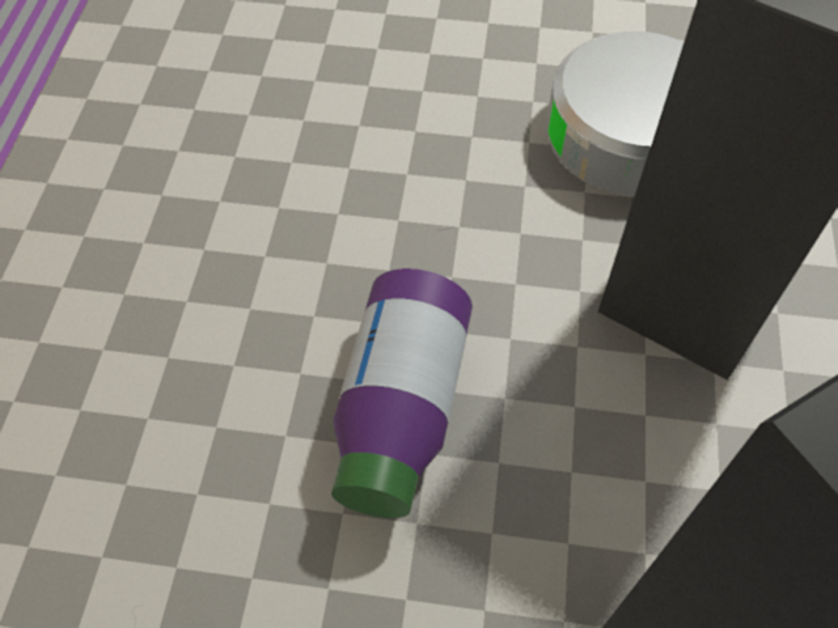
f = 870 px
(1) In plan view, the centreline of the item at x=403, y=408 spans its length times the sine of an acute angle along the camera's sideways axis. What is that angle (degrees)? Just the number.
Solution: 12
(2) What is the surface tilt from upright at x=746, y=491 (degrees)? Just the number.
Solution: 0
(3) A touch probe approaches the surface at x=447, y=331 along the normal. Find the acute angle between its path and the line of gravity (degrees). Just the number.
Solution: 44
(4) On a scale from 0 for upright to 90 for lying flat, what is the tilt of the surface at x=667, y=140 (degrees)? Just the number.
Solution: 0
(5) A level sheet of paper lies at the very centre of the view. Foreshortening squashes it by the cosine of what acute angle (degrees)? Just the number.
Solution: 32
